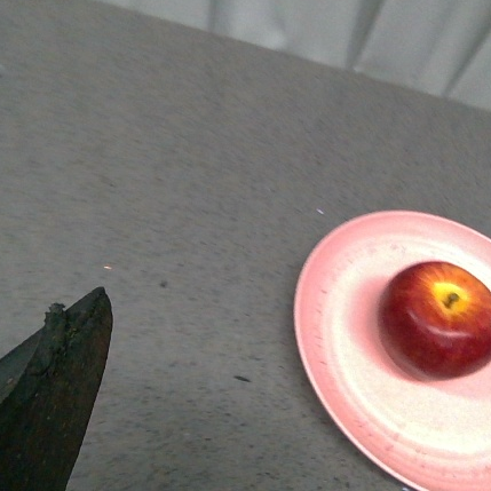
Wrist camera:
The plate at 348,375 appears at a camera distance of 12.9 inches.
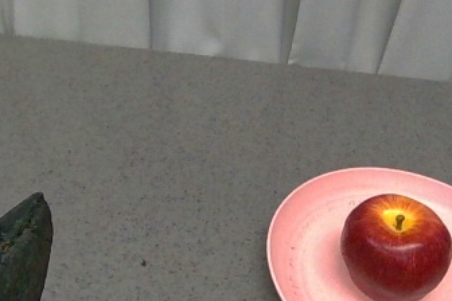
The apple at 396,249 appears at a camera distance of 15.1 inches.
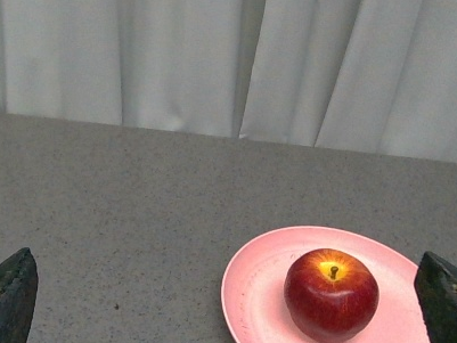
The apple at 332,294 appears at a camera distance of 15.1 inches.
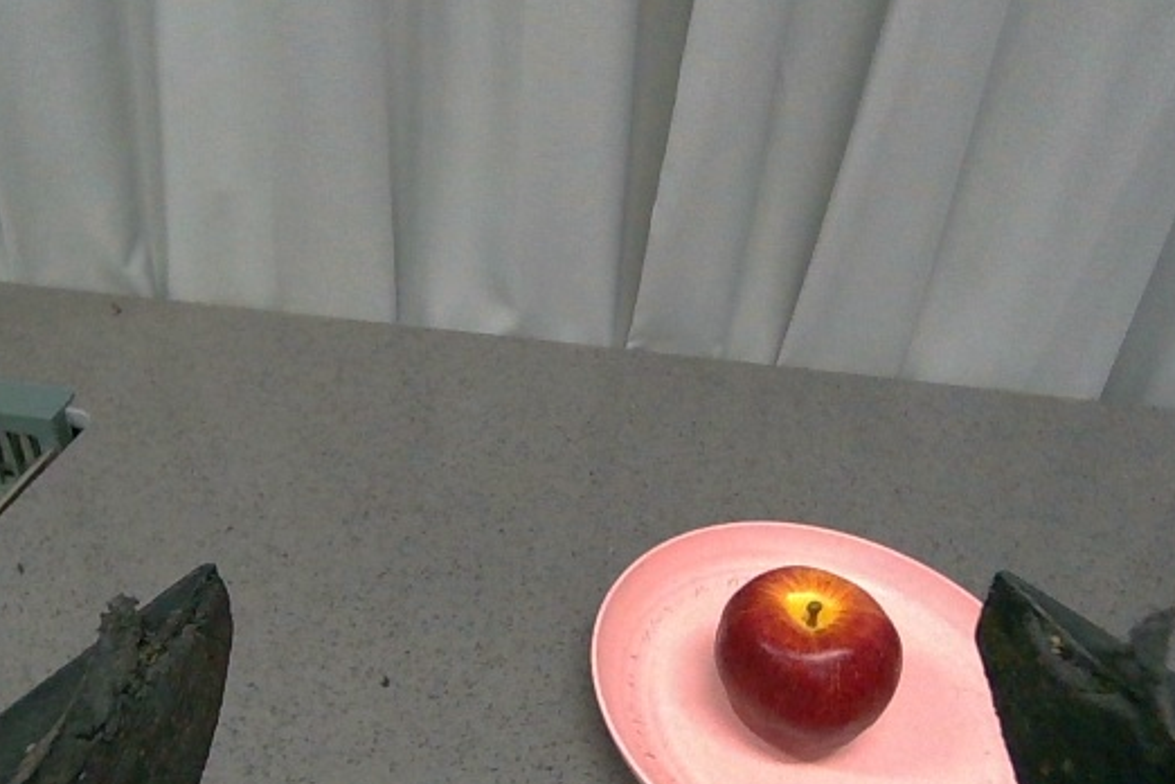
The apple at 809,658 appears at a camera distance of 15.1 inches.
